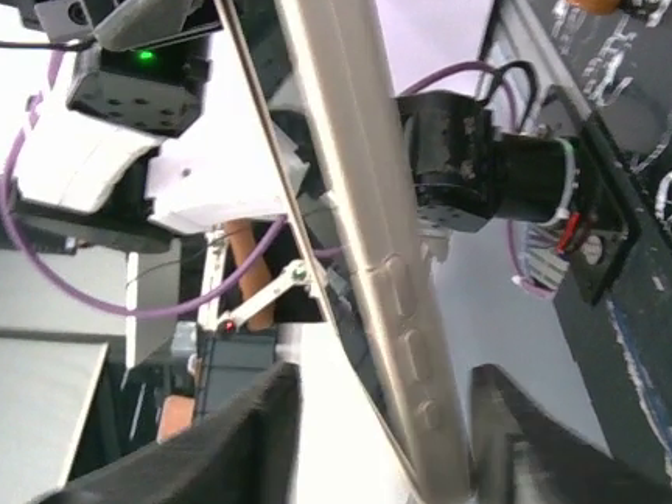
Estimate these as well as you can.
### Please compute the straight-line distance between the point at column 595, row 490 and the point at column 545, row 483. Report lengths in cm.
0.6 centimetres

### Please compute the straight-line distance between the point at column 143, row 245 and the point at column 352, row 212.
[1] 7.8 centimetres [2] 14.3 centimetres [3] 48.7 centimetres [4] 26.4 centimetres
[3]

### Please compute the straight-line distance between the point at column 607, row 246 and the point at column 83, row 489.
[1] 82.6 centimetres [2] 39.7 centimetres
[2]

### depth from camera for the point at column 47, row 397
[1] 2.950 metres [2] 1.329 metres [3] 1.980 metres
[1]

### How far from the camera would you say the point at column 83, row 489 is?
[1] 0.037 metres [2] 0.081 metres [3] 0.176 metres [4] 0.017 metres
[2]

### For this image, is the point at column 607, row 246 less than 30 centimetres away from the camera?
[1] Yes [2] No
[2]

